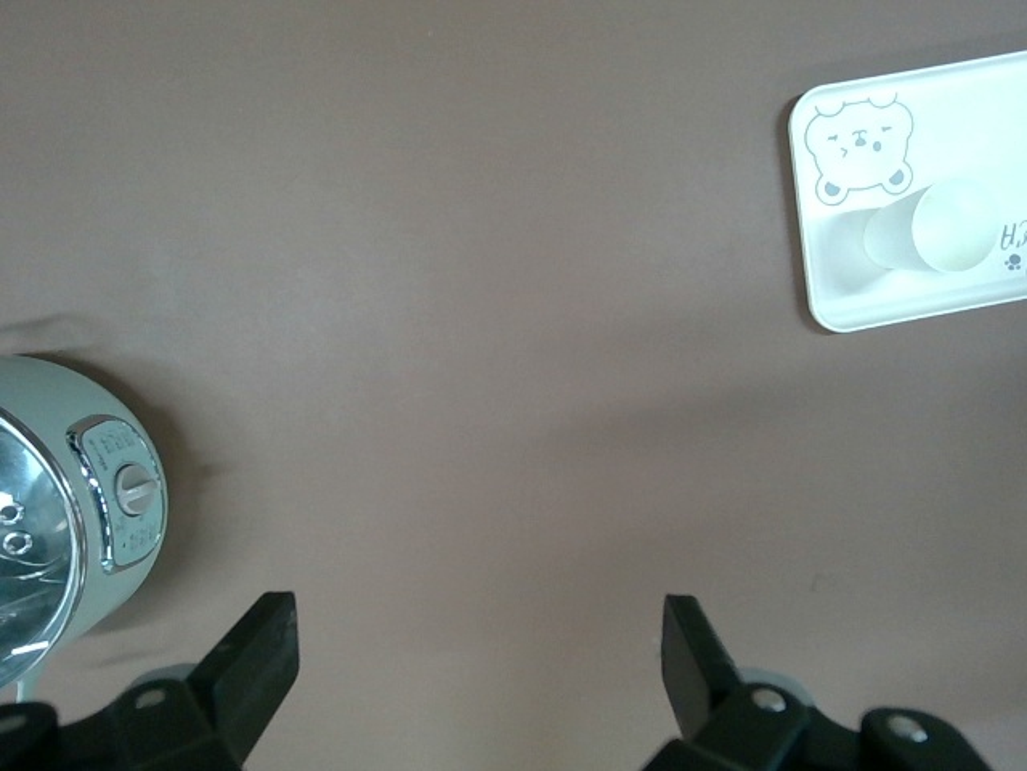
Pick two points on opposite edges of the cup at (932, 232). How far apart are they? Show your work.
Physical size ≈ 6.6 cm
Opposite edges: (932, 187), (932, 269)
Size in pixels = 269 - 187 = 82 px
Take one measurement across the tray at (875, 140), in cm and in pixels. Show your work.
Physical size ≈ 22.1 cm
Opposite edges: (905, 72), (933, 313)
Size in pixels = √((933 - 905)² + (313 - 72)²) = 243 px
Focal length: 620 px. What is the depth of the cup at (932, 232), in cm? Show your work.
Distance = focal length · physical size / size in pixels = 620 · 6.6 / 82 = 49.9 cm
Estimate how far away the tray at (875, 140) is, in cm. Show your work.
Distance = focal length · physical size / size in pixels = 620 · 22.1 / 243 = 56.4 cm
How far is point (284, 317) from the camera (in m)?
0.56
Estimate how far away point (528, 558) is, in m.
0.60
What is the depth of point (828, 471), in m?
0.60
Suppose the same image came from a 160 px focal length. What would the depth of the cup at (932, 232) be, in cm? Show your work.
Distance = focal length · physical size / size in pixels = 160 · 6.6 / 82 = 12.9 cm
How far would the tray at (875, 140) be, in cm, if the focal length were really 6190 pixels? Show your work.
Distance = focal length · physical size / size in pixels = 6190 · 22.1 / 243 = 563.0 cm
